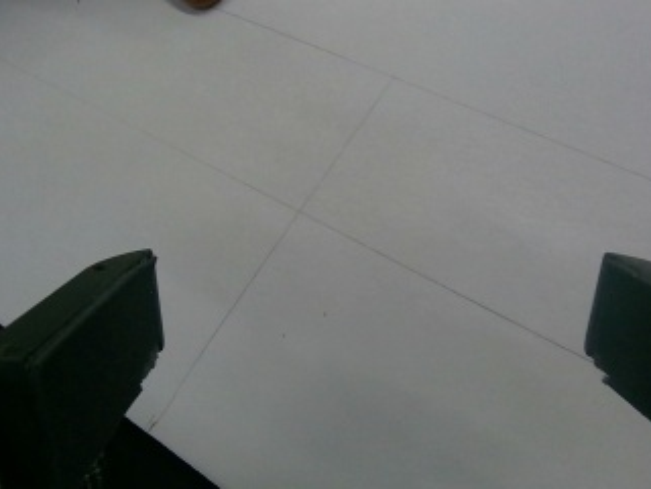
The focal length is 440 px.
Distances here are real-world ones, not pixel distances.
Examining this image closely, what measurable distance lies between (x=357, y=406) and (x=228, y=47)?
7.93 inches

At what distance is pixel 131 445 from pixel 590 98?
0.262 m

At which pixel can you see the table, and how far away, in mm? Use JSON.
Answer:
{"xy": [468, 153], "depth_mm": 211}

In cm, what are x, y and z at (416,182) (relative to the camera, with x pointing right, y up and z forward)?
(4.2, 2.9, 20.7)

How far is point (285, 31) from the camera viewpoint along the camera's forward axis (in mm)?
251

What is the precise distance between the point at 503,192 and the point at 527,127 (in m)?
0.040

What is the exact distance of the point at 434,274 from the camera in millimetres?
189

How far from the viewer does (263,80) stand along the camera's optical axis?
238 millimetres

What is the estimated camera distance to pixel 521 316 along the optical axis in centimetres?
17.9

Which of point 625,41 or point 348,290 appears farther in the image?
point 625,41

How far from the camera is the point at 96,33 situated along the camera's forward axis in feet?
0.856

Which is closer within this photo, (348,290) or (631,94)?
(348,290)

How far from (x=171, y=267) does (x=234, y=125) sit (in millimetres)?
80

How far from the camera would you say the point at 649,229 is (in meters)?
0.191

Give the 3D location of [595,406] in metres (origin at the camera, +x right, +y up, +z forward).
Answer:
(0.102, -0.061, 0.165)

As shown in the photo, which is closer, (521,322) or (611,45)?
(521,322)

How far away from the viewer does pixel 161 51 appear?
0.251 metres

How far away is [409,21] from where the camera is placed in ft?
0.816
